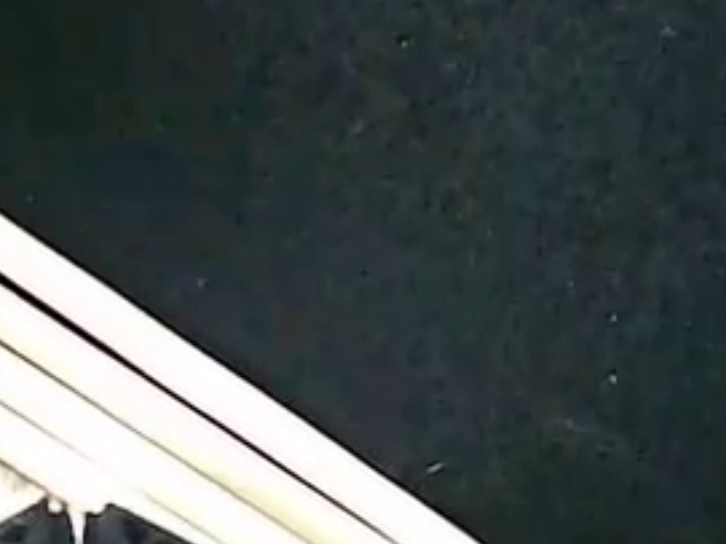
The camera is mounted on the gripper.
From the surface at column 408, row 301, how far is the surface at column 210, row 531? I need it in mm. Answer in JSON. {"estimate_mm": 38}
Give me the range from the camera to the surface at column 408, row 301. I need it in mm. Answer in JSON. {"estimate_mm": 154}
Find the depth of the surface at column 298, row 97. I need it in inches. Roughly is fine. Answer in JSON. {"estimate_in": 6}
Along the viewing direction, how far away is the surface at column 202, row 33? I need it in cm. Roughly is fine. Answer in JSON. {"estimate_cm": 15}
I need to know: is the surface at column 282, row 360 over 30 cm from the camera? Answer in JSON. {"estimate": false}
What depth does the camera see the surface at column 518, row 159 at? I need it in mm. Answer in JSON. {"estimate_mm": 159}
